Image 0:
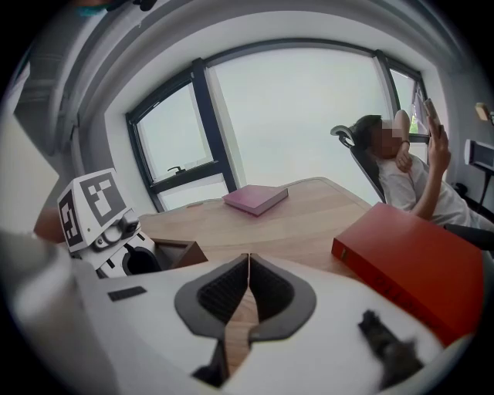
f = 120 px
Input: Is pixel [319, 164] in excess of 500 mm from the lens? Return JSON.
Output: {"answer": true}
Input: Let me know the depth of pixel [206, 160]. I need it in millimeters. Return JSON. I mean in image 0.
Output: {"answer_mm": 943}
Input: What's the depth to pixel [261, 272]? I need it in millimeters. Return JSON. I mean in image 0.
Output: {"answer_mm": 82}
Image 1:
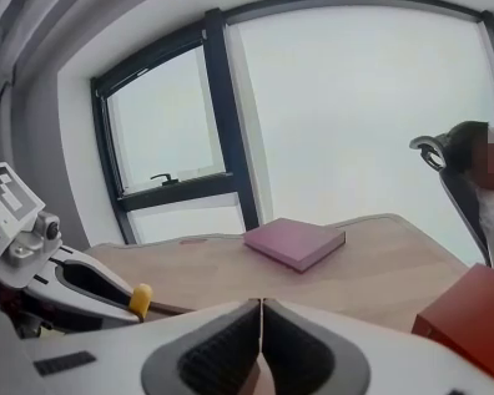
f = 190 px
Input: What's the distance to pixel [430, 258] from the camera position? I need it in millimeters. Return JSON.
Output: {"answer_mm": 257}
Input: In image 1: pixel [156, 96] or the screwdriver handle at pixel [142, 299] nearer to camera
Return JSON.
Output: {"answer": "screwdriver handle at pixel [142, 299]"}
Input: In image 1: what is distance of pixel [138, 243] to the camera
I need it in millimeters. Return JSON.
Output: {"answer_mm": 1257}
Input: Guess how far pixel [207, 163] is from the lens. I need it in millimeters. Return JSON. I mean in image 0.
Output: {"answer_mm": 887}
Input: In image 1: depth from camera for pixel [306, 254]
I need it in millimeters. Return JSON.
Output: {"answer_mm": 354}
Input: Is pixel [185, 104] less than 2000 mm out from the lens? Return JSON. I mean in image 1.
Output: {"answer": true}
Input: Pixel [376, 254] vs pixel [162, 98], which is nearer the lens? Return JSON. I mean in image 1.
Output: {"answer": "pixel [376, 254]"}
